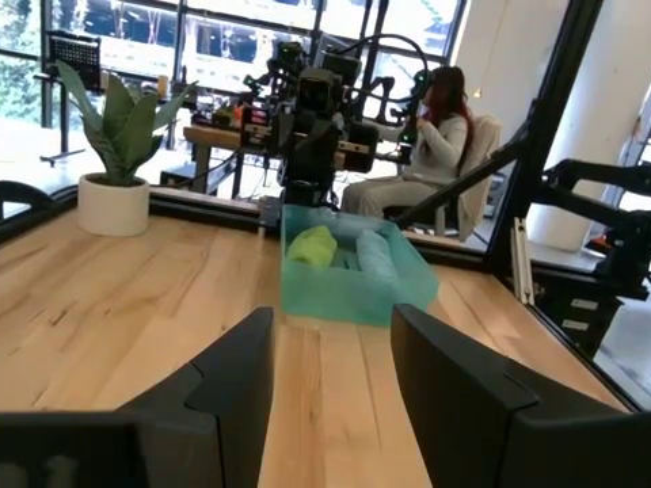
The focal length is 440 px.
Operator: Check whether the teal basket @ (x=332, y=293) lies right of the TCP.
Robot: yes
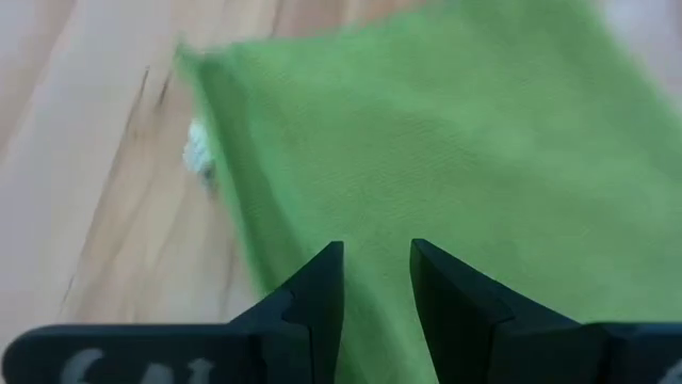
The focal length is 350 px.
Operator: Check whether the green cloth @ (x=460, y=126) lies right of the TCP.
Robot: yes
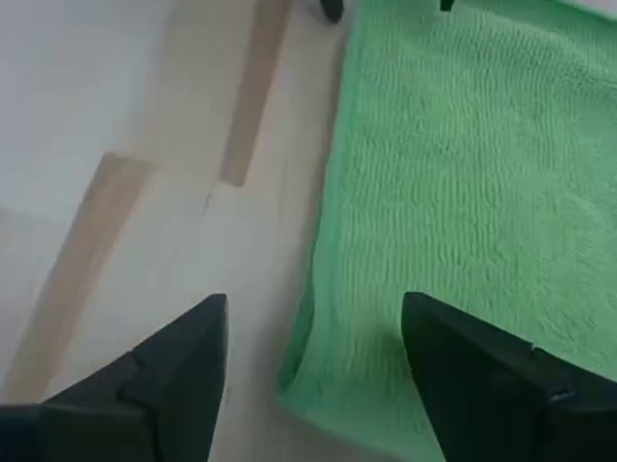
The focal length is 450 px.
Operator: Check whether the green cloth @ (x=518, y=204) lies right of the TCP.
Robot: yes
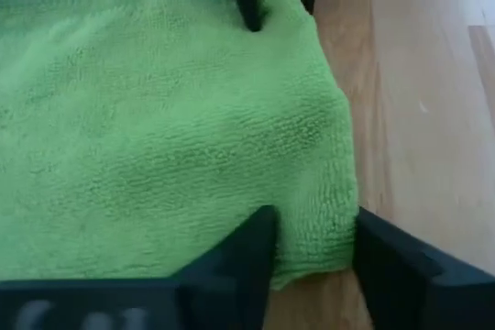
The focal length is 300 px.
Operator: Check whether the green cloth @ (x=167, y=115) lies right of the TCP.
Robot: no
